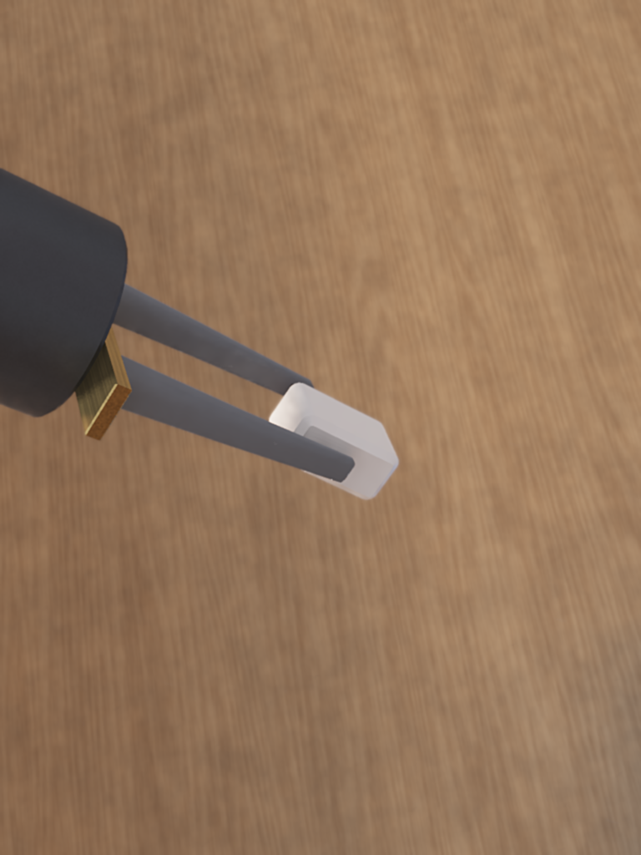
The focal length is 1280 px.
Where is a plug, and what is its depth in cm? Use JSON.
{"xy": [340, 437], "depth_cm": 47.5}
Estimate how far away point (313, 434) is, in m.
0.472
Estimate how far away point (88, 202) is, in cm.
206.6
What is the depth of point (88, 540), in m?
1.803
